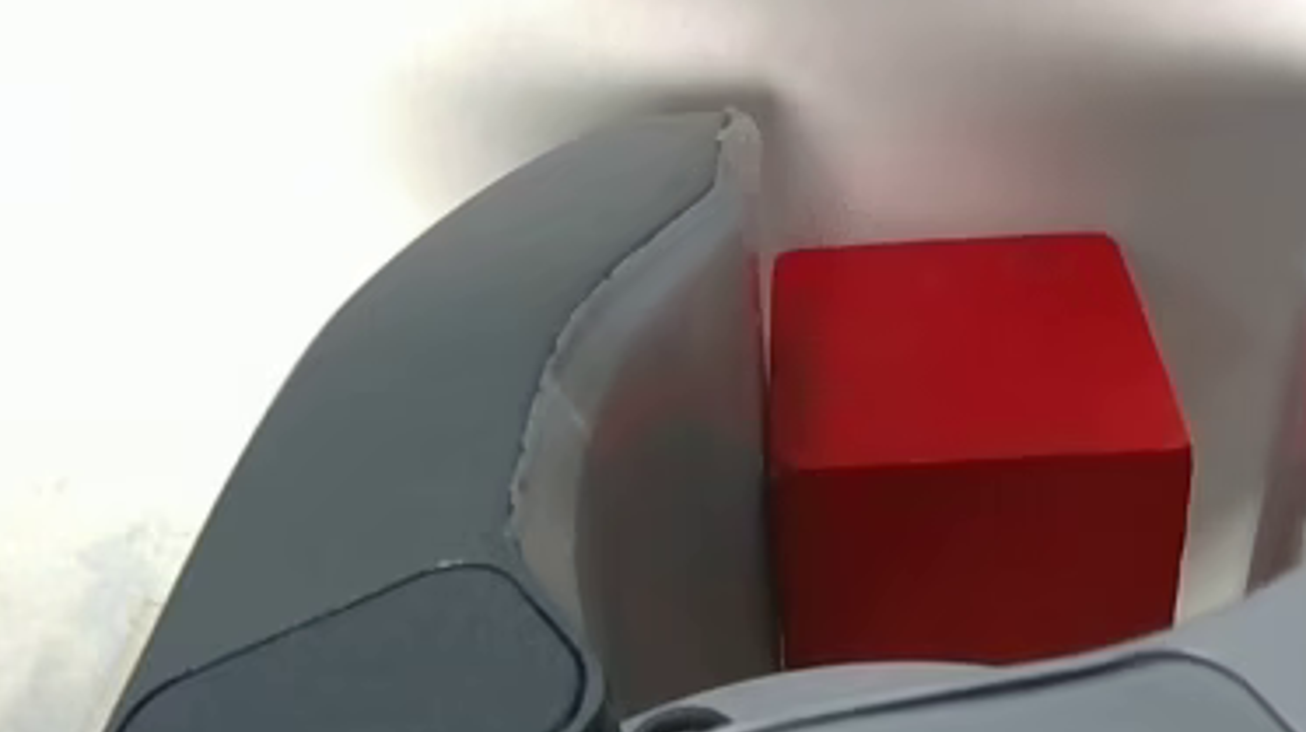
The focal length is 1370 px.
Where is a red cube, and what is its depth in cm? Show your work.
Location: (978, 453)
Edge pixels: (772, 458), (1188, 441)
Size in the image = sqrt((1188 - 772)^2 + (458 - 441)^2) = 416 px
Physical size ≈ 3.8 cm
Depth = focal length * physical size / size in the image = 1370 * 3.8 / 416 = 12.5 cm
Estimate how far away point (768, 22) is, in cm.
14.5
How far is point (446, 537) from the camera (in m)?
0.078
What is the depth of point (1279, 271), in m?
0.159
